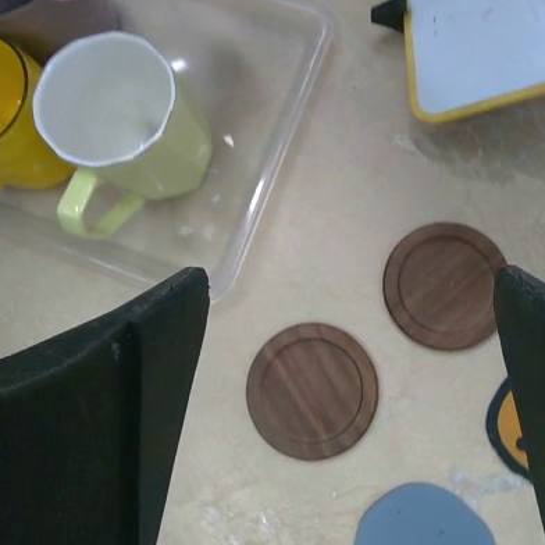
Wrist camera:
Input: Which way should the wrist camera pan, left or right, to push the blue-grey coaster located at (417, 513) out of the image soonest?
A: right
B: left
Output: B
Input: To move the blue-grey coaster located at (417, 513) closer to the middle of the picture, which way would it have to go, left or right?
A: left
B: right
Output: A
